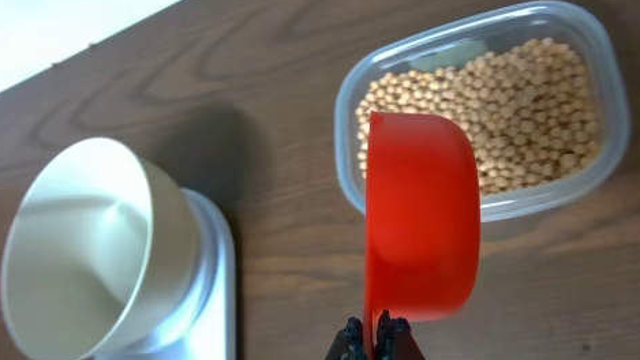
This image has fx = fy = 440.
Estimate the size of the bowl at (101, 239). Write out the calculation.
True size ≈ 16.4 cm
Edge pixels: (28, 356), (158, 168)
Size in the image = √((158 − 28)² + (356 − 168)²) = 229 px
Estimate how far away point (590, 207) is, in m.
0.278
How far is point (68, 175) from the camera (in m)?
0.361
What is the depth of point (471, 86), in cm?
27.6
